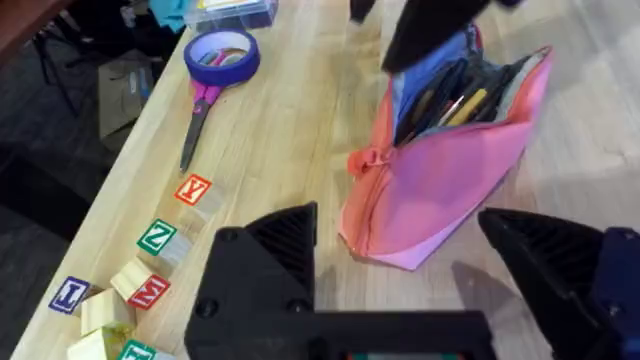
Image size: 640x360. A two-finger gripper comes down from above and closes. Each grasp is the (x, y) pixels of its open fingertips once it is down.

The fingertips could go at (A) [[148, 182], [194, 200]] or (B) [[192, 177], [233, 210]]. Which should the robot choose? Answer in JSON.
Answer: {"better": "B", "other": "finger_hits_object"}

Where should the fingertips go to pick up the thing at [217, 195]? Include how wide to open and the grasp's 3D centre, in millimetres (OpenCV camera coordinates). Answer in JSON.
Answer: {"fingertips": [[177, 204], [233, 196]], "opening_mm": 61, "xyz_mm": [-115, 17, 374]}

